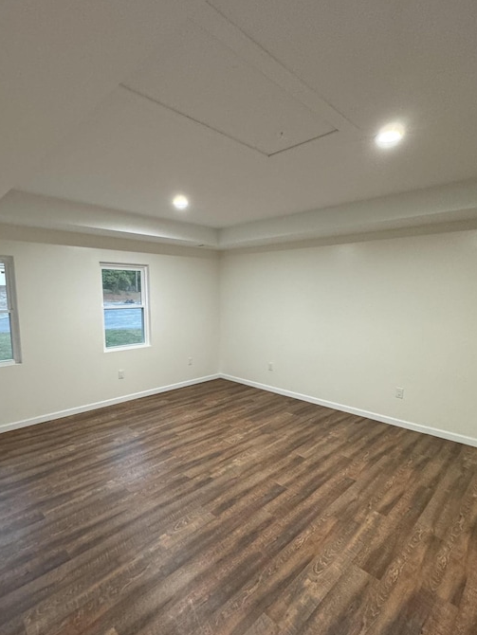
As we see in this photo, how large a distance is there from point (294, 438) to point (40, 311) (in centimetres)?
322

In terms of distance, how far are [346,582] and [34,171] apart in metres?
3.51

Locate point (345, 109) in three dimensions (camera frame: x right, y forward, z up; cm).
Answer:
(57, 183, 110)

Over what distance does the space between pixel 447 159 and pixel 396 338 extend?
2006 millimetres

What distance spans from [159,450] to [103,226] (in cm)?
254

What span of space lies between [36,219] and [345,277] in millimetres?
3574

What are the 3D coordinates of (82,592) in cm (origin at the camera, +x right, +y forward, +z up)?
(-83, 168, -147)

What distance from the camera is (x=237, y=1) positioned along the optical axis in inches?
46.3

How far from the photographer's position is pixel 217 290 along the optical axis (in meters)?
5.88

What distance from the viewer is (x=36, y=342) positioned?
3.79m

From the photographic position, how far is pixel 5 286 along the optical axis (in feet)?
11.9

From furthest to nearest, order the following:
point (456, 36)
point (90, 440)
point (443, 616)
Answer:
point (90, 440) > point (443, 616) > point (456, 36)

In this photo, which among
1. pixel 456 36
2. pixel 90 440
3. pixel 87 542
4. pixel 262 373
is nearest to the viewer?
pixel 456 36

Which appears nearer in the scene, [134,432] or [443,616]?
[443,616]

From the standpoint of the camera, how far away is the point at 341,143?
2.23 m

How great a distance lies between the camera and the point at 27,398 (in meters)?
3.75

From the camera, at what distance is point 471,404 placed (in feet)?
11.2

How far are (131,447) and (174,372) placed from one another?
2.07m

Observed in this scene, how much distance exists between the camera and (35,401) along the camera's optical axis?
3814 millimetres

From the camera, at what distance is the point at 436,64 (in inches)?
58.9

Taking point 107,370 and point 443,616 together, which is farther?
point 107,370

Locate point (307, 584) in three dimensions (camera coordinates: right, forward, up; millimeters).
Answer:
(378, 1764, -1470)

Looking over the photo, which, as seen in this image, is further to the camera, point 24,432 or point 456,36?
point 24,432
